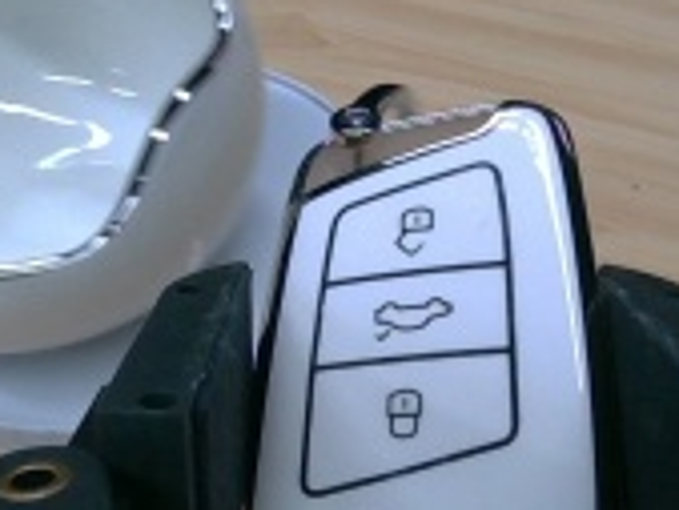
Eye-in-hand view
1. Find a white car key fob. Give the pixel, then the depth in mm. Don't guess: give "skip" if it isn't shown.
x=427, y=407, 96 millimeters
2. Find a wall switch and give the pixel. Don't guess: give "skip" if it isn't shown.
skip
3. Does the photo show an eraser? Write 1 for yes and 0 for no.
0
